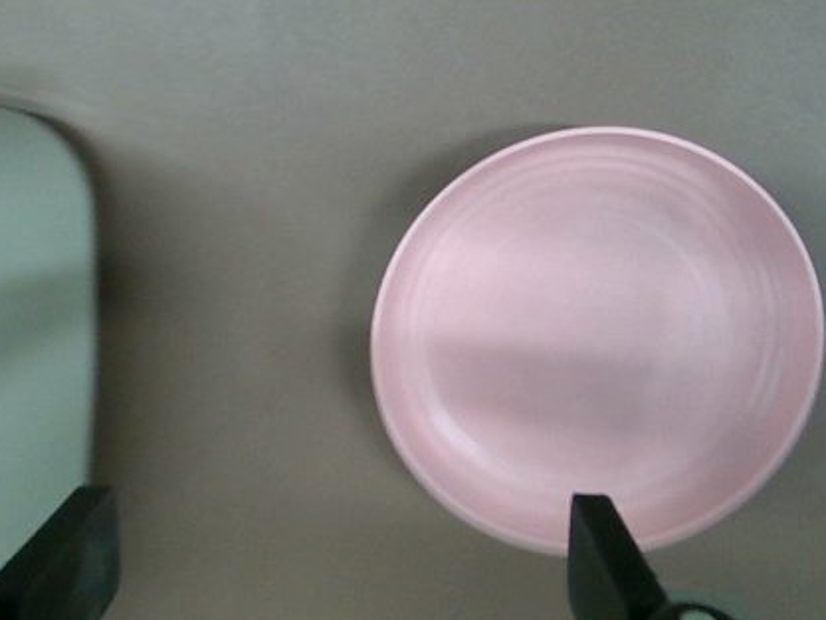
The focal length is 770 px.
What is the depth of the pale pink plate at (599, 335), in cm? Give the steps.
True size ≈ 20.2 cm
Edges: (370, 355), (825, 325)
Apparent size = √((825 − 370)² + (355 − 325)²) = 456 px
Distance = focal length × true size ÷ apparent size = 770 × 20.2 ÷ 456 = 34.1 cm
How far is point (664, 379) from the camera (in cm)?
36.5
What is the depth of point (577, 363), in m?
0.366
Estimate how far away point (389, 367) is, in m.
0.358
